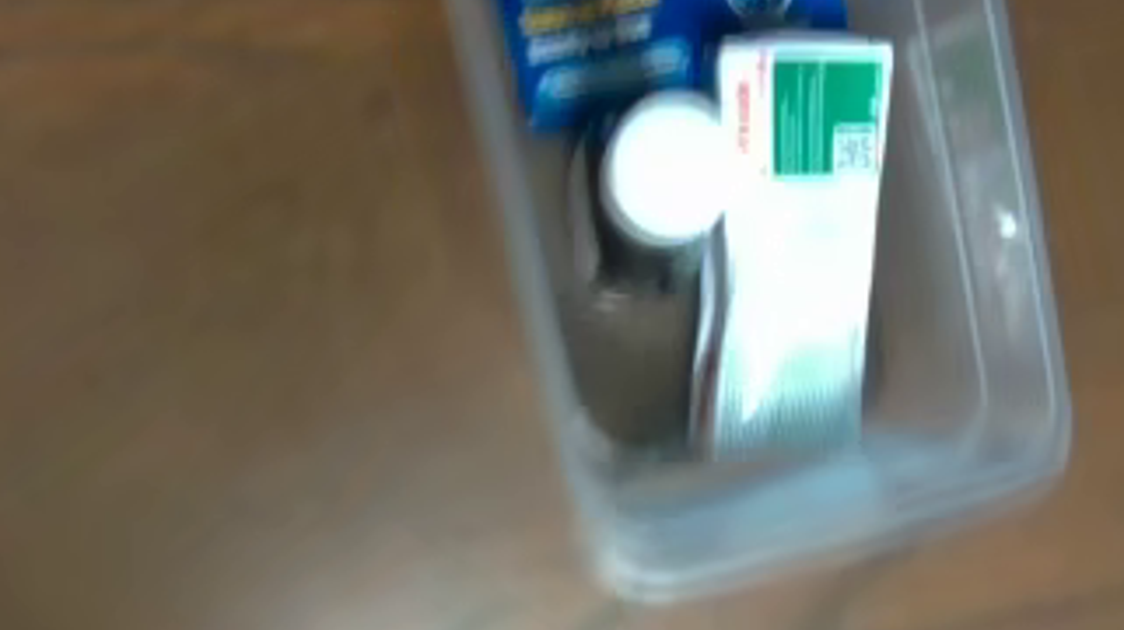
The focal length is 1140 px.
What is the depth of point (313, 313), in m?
0.357
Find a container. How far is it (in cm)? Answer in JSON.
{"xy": [691, 526], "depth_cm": 31.3}
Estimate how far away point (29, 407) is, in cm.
34.8
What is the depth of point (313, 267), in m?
0.356
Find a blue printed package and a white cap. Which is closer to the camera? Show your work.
Blue printed package: at (611, 36), depth ≈ 32.8 cm
White cap: at (667, 166), depth ≈ 25.4 cm
Depths: 25.4 < 32.8
Closer: white cap
